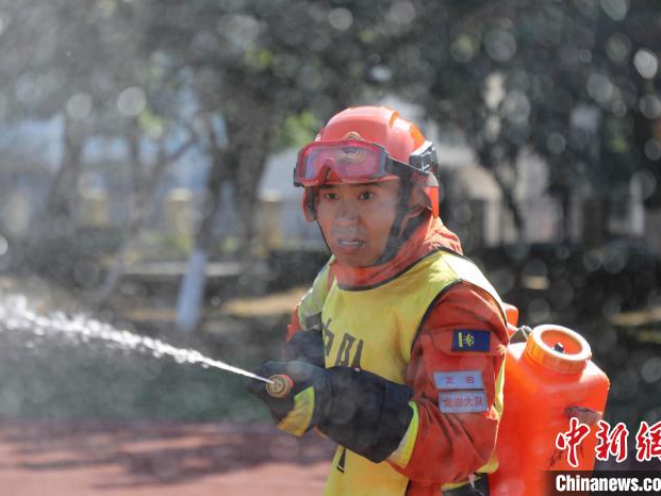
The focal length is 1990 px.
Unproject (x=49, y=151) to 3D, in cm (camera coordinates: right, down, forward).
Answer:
(-695, -238, 4915)

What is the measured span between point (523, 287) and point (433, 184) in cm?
2773

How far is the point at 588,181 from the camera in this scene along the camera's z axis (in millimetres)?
25941

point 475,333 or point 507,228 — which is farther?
point 507,228

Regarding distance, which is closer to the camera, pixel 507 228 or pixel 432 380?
pixel 432 380

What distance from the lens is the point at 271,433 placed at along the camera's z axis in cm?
1703

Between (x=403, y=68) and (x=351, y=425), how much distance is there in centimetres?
1658

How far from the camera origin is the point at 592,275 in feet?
104

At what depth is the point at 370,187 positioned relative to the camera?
15.4ft

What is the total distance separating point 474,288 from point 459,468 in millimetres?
427

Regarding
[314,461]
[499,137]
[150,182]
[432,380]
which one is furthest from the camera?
[150,182]

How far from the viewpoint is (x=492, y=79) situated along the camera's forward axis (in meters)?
23.4

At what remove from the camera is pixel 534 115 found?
23.0 meters

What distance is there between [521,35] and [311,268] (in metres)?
13.7

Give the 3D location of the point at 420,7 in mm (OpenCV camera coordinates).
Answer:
(911, -2416, 20021)

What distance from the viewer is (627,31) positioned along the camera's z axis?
70.2ft

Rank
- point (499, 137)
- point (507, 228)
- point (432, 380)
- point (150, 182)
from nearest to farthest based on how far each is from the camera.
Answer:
1. point (432, 380)
2. point (499, 137)
3. point (150, 182)
4. point (507, 228)

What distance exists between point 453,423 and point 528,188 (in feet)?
157

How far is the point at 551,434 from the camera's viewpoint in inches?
186

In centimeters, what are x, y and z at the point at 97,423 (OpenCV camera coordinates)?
(-204, 153, 1738)

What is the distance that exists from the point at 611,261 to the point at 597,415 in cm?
2786

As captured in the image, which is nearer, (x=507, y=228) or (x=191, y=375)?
(x=191, y=375)

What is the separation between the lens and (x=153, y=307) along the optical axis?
31985 millimetres
